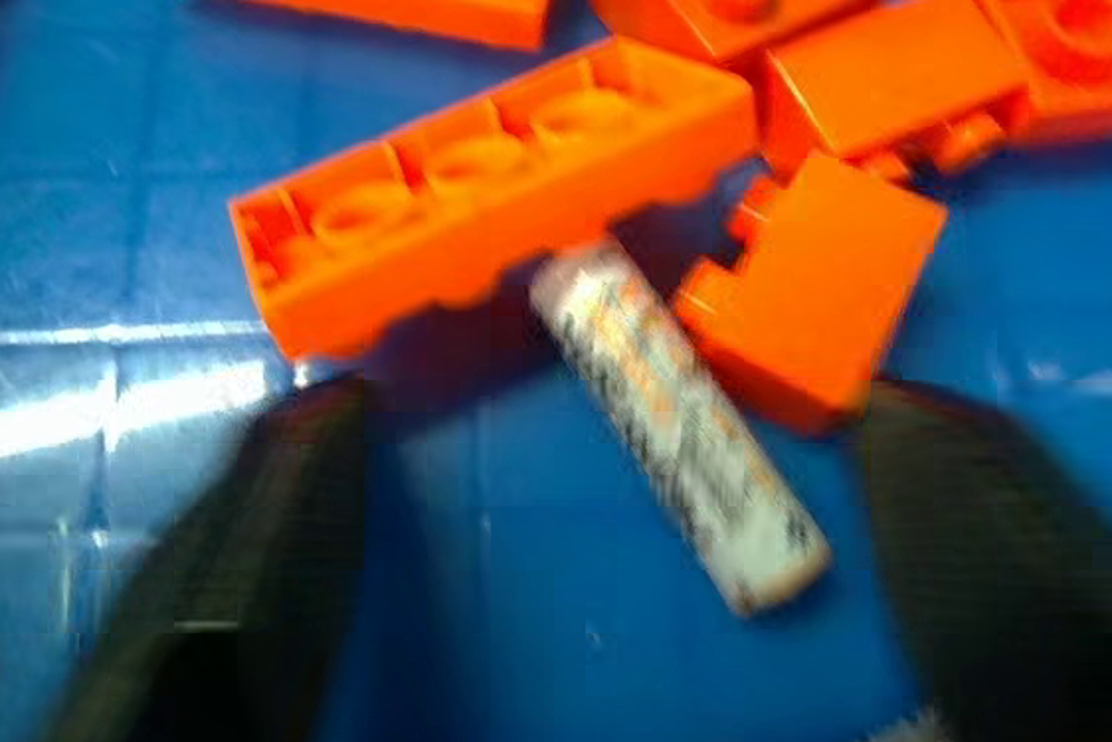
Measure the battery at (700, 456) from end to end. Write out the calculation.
Real size ~ 4.8 cm
Opposite edges: (566, 252), (795, 599)
Size in the image = sqrt((795 - 566)**2 + (599 - 252)**2) = 416 px
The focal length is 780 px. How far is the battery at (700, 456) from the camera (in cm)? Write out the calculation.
Distance = focal length * real size / size in the image = 780 * 4.8 / 416 = 9.0 cm
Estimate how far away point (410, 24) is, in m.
0.116
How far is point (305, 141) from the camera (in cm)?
11.5
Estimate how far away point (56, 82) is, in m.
0.119
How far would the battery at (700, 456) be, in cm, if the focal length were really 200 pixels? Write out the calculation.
Distance = focal length * real size / size in the image = 200 * 4.8 / 416 = 2.3 cm
